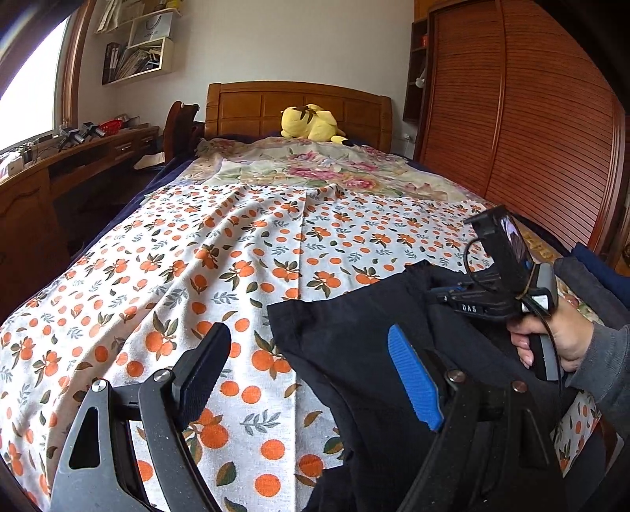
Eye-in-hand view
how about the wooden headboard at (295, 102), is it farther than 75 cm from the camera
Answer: Yep.
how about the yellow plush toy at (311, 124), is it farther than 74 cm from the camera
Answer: Yep.
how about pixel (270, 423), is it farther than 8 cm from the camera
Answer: Yep.
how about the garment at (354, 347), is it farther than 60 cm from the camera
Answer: Nope.
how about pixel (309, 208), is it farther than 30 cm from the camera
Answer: Yep.
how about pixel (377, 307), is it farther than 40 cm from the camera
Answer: Nope.
